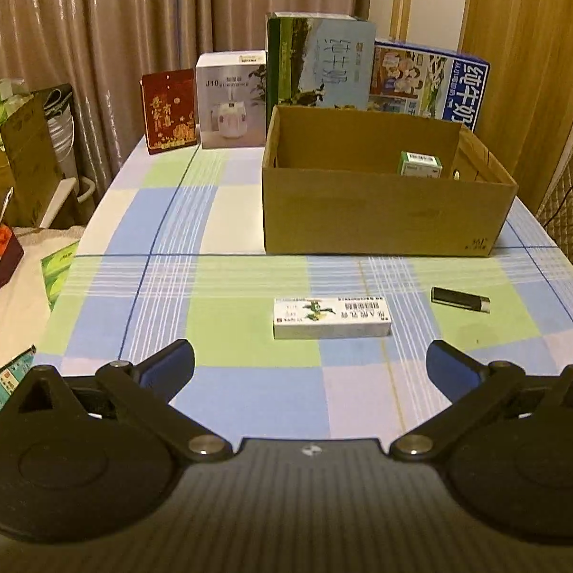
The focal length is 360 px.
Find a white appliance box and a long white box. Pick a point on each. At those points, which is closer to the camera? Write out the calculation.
White appliance box: pixel (231, 100), depth ≈ 61.8 cm
Long white box: pixel (332, 318), depth ≈ 36.5 cm
Depths: 36.5 < 61.8
Answer: long white box
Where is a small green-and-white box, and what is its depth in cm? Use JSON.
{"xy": [420, 165], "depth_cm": 44.8}
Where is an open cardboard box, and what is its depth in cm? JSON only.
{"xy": [382, 212], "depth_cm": 42.8}
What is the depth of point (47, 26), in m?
1.020
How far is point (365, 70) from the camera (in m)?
0.613
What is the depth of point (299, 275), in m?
0.449
